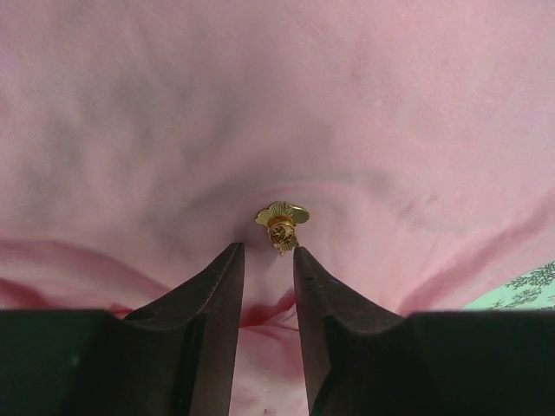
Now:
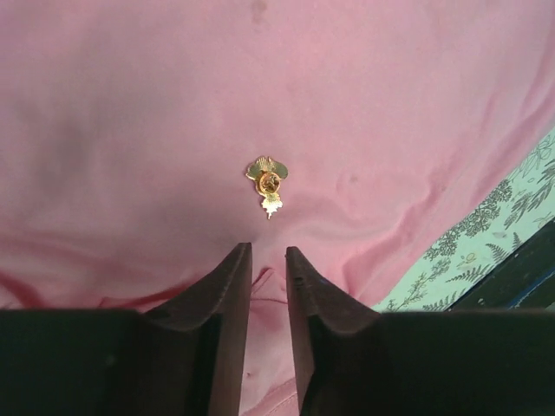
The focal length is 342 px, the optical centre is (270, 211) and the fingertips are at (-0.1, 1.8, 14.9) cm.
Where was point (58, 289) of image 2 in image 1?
[61, 294]
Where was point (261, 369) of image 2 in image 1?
[279, 409]
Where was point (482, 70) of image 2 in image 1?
out of view
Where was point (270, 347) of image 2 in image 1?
[292, 390]
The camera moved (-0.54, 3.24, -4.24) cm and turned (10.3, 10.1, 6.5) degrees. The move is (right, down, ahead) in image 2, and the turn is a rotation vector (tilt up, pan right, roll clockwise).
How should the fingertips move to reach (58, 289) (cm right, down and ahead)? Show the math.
Same point in image 1: (61, 294)
Lens distortion: small
Corrected for the turn = (61, 294) rotated by (-10.3, -10.1, -6.5) degrees = (-37, 414)
Parallax in y = 414 - 289 = 125 px
Pixels from centre = 414 - 211 = 203 px
Depth = (focal length * move down - pixels from centre * move ahead) / parallax = (342 * 3.24 - 203 * (-4.24)) / 125 = (1108.08 - (-860.72)) / 125 = 1968.8 / 125 = 15.8 cm
Right of the camera ≈ -10.0 cm
Down from the camera ≈ 3.7 cm
Offset = (right, down, depth) - fingertips = (-10.0, 3.7, 15.8) - (-0.1, 1.8, 14.9) = (-9.9, 1.9, 0.9) cm
Between the fingers? no
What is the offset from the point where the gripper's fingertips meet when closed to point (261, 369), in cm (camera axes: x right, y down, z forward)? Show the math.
Same point in image 1: (279, 409)
Lens distortion: small
Corrected for the turn = (279, 409) rotated by (-10.3, -10.1, -6.5) degrees = (245, 504)
Parallax in y = 504 - 369 = 135 px
Pixels from centre = 504 - 211 = 293 px
Depth = (focal length * move down - pixels from centre * move ahead) / parallax = (342 * 3.24 - 293 * (-4.24)) / 135 = (1108.08 - (-1242.32)) / 135 = 2350.4 / 135 = 17.4 cm
Right of the camera = (x - centre x) * depth / focal length = (261 - 270) * 17.4 / 342 = -0.5 cm
Down from the camera = (y - centre y) * depth / focal length = (369 - 211) * 17.4 / 342 = 8.0 cm
Offset = (right, down, depth) - fingertips = (-0.5, 8.0, 17.4) - (-0.1, 1.8, 14.9) = (-0.4, 6.2, 2.5) cm
Between the fingers? no
